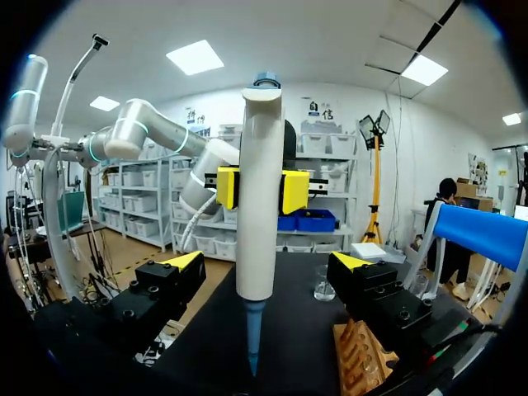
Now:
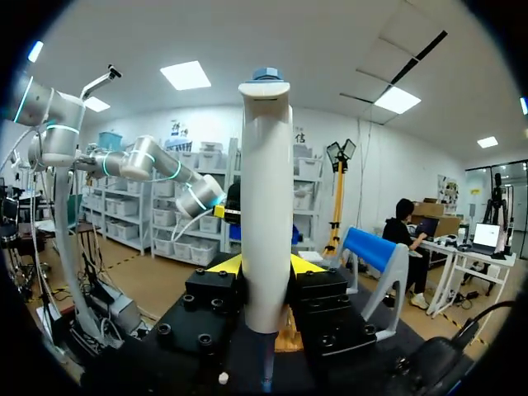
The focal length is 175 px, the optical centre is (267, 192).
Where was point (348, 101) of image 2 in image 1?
[374, 72]
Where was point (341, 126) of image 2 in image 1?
[368, 101]
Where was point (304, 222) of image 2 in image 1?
[340, 206]
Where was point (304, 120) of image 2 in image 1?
[328, 95]
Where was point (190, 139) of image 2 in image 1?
[208, 124]
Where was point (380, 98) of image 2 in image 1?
[407, 68]
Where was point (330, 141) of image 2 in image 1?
[362, 114]
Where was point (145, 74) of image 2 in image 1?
[151, 63]
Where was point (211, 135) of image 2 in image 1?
[230, 118]
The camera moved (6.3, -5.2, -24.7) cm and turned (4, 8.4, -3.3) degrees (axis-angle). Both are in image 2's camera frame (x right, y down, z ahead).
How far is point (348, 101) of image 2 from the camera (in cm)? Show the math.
Same point in image 1: (374, 72)
Lens distortion: too large to triangulate
Depth ≈ 220.4 cm
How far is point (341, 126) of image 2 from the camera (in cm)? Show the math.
Same point in image 1: (368, 101)
Lens distortion: too large to triangulate
Depth ≈ 265.2 cm
